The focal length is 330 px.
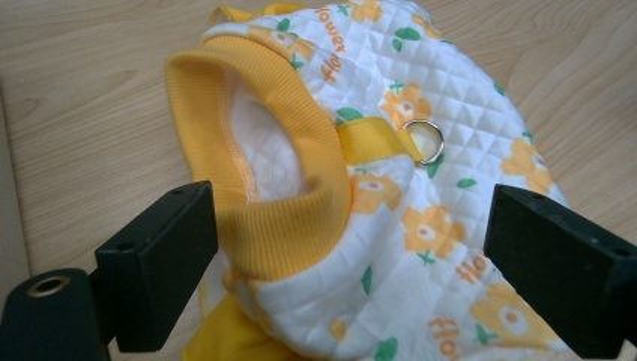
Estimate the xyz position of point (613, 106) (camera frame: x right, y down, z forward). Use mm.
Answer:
(193, -49, 212)

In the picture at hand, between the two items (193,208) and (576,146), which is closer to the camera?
(193,208)

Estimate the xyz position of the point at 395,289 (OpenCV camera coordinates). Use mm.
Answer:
(30, 42, 125)

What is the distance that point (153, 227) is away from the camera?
2.67 inches

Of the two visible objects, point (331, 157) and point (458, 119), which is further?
point (458, 119)

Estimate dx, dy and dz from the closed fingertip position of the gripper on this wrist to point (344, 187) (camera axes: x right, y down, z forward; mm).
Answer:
(0, -5, 2)

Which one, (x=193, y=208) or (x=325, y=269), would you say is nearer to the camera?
(x=193, y=208)

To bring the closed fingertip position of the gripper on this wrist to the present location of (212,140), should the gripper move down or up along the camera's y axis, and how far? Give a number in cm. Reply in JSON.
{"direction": "up", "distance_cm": 2.4}

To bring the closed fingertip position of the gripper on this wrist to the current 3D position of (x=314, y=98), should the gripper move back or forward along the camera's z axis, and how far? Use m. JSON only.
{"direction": "forward", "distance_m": 0.029}

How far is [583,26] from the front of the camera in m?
0.254

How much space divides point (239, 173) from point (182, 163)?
4.4 centimetres

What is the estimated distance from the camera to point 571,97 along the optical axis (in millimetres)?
213

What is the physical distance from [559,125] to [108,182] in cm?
25.6

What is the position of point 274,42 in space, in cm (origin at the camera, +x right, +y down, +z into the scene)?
(-2.0, -6.1, 14.4)

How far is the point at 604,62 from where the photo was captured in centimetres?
23.4

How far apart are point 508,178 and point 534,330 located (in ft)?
0.207

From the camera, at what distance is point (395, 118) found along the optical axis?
0.176 meters

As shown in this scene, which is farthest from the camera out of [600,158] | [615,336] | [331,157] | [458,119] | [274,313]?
[600,158]

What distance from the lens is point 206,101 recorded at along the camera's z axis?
0.457 ft

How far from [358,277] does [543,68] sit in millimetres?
214

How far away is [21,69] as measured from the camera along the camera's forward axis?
0.604 feet

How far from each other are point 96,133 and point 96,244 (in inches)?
2.45

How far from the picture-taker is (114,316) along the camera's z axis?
61mm

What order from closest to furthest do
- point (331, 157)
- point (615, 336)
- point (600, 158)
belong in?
point (615, 336), point (331, 157), point (600, 158)

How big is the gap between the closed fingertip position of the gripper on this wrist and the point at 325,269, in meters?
0.025

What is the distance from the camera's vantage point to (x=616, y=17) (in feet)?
0.866

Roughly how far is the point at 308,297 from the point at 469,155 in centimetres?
10.4
